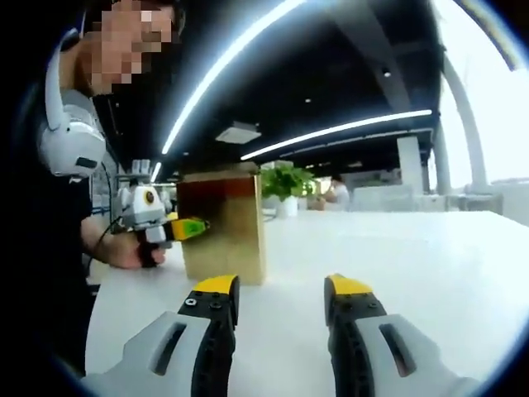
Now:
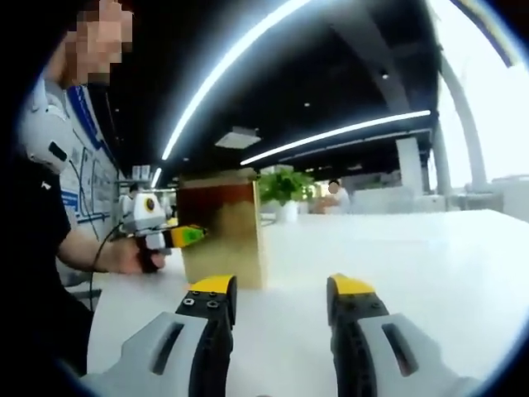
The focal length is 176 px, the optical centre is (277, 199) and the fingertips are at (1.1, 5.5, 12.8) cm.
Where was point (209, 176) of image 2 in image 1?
[210, 170]
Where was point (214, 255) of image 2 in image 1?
[215, 250]
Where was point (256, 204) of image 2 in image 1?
[257, 199]
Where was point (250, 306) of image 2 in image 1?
[250, 301]
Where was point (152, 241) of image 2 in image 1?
[152, 234]
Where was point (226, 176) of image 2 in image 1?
[227, 171]
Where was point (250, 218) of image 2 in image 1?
[251, 213]
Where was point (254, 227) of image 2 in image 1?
[255, 222]
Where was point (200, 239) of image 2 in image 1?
[201, 232]
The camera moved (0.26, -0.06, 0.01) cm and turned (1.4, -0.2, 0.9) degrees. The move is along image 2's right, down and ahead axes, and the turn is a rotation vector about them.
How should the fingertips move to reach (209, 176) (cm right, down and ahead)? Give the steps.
Match in image 1: (210, 170)
Lens distortion: small
With the camera's turn undone = (210, 170) rotated by (-1.4, 0.2, -0.9) degrees = (211, 175)
Parallax in x = 211 - 209 = 2 px, too small to triangulate
Depth: about 21.7 cm
Right of the camera: about -8.9 cm
Down from the camera: about -3.0 cm
From the fingertips = (right, down, depth) - fingertips = (-8.9, -3.0, 21.7) - (1.1, 5.5, 12.8) = (-10.0, -8.5, 8.9) cm
Between the fingers? no
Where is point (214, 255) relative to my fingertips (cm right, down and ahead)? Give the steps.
Match in image 1: (215, 250)
Lens distortion: small
With the camera's turn undone = (215, 250) rotated by (-1.4, 0.2, -0.9) degrees = (216, 256)
Parallax in x = 216 - 214 = 2 px, too small to triangulate
Depth: about 21.3 cm
Right of the camera: about -8.3 cm
Down from the camera: about 7.5 cm
From the fingertips = (right, down, depth) - fingertips = (-8.3, 7.5, 21.3) - (1.1, 5.5, 12.8) = (-9.4, 2.0, 8.5) cm
Between the fingers? no
